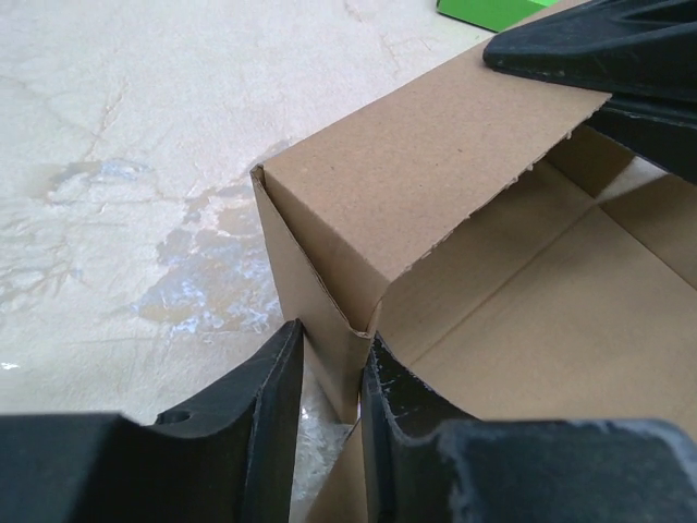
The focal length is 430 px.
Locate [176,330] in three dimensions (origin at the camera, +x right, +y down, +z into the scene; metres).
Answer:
(-0.075, 0.027, 0.177)

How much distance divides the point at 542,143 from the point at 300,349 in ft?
0.297

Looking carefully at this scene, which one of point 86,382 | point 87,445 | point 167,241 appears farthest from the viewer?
point 167,241

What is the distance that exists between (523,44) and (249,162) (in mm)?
143

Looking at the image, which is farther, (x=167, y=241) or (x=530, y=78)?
(x=167, y=241)

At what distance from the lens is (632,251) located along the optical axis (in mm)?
222

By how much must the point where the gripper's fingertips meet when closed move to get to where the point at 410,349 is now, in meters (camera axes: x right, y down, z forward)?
(0.032, 0.012, 0.036)

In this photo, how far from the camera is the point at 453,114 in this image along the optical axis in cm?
11.5

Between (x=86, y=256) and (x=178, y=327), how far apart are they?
55 mm

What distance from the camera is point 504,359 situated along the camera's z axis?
18.7 cm

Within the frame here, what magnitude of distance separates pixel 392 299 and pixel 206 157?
121 millimetres

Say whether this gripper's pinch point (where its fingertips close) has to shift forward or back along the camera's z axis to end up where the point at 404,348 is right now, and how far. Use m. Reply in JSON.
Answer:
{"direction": "forward", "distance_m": 0.036}

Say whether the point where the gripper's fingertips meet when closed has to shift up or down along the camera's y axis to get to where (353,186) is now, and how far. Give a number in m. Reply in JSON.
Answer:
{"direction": "up", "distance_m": 0.043}

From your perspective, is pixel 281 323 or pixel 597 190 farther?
pixel 597 190

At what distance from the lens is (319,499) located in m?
0.153

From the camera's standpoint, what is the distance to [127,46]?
0.826ft

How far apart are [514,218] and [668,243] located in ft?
0.271

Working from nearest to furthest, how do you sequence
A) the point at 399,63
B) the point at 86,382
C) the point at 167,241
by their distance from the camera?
the point at 86,382
the point at 167,241
the point at 399,63

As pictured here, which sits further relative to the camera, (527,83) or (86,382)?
(86,382)

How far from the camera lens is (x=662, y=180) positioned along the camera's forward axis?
0.231 meters

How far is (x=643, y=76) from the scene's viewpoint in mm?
109

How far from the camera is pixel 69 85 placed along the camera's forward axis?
0.232 m

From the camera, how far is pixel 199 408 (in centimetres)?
7.9

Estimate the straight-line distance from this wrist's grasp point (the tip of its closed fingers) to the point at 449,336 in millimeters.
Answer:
65

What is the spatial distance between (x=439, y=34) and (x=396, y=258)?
0.264 metres

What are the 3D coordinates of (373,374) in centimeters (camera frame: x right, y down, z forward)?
(0.4, 2.6, 9.9)

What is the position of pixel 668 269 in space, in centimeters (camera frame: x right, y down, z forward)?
(16.3, 0.2, 21.9)
